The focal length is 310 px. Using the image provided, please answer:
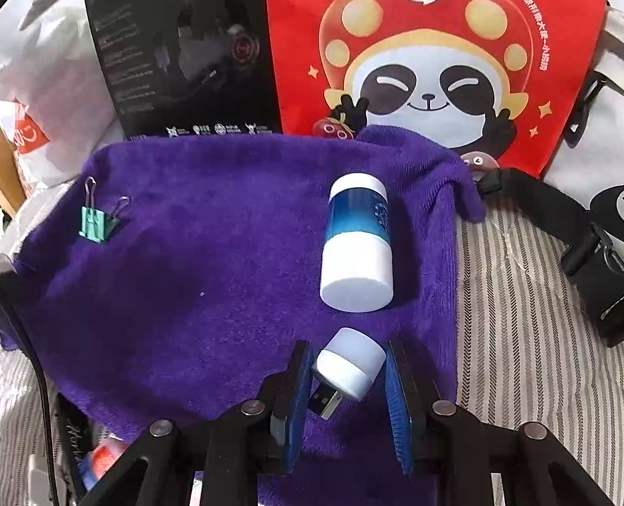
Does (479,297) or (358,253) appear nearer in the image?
(358,253)

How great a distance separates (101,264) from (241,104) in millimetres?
179

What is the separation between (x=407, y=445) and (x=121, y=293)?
0.197 meters

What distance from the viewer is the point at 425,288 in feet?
0.481

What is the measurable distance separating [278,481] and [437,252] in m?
0.135

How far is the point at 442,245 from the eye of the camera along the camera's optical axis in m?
0.146

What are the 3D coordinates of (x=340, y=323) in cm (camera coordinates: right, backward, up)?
(1.5, -15.4, -3.6)

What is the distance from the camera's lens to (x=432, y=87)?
0.172 metres

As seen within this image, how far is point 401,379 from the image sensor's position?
8.4 cm

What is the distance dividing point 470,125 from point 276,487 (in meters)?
0.249

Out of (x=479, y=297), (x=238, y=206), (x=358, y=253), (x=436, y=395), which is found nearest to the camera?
(x=436, y=395)

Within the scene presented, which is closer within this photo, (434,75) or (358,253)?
(358,253)

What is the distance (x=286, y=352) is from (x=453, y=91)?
19.5cm

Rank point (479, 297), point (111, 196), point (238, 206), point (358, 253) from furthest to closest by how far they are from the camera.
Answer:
point (111, 196)
point (238, 206)
point (479, 297)
point (358, 253)

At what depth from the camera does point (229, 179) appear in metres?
0.231

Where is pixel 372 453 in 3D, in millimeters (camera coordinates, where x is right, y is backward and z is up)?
(25, -112, -89)

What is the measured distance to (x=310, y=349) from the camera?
11.0 cm

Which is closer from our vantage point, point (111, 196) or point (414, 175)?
point (414, 175)

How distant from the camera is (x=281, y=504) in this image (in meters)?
0.096

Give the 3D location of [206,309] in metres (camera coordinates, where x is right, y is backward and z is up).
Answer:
(-0.062, -0.168, -0.032)

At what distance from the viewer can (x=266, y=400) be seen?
0.079 metres

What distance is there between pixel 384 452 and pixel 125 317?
0.562ft

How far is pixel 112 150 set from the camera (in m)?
0.254
